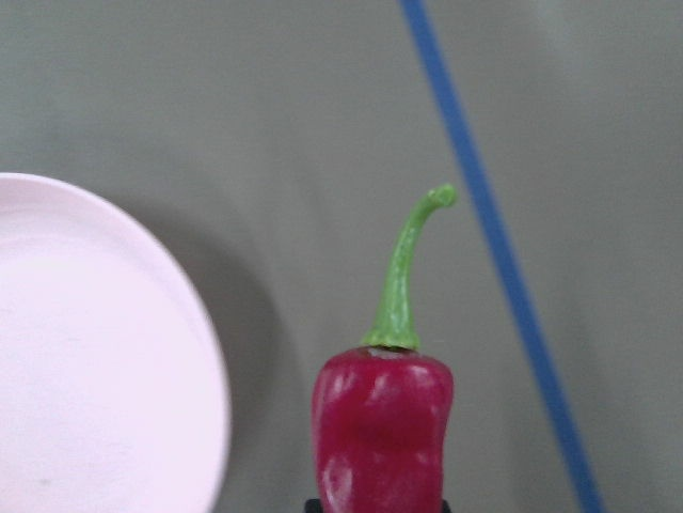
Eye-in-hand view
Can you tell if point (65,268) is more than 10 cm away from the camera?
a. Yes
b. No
a
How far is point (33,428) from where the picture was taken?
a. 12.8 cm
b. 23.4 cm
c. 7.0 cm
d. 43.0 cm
b
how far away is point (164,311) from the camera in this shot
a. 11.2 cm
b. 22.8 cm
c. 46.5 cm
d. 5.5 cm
b
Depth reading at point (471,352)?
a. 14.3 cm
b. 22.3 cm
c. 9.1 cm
b
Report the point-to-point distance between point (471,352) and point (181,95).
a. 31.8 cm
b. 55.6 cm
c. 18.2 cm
c
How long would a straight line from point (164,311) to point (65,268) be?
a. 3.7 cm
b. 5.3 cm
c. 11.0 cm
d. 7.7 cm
b
